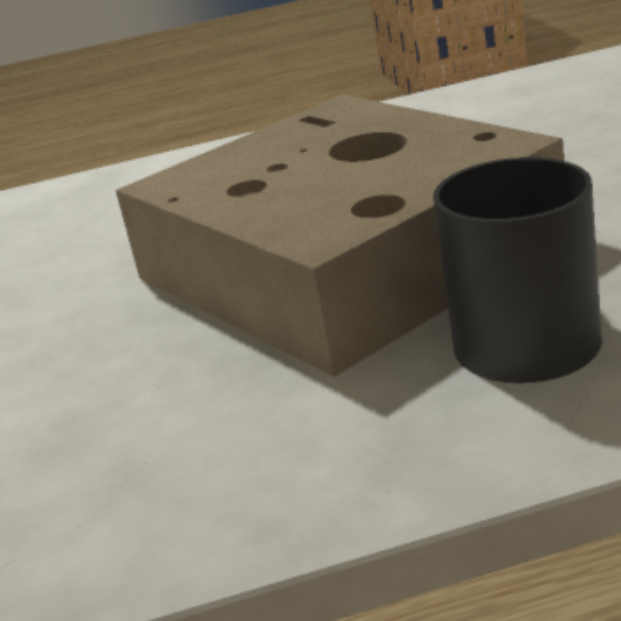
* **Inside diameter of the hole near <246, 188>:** 2.6 centimeters
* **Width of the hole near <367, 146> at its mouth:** 5.2 centimeters
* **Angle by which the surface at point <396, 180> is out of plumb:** 90°
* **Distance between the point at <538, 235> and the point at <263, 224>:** 17.4 centimeters
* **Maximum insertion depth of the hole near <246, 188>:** 0.7 centimeters
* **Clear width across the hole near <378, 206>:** 3.2 centimeters
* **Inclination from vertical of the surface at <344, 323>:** 0°
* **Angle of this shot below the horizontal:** 28°
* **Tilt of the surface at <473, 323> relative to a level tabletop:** 90°
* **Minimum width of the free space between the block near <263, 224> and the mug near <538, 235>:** 0.8 centimeters
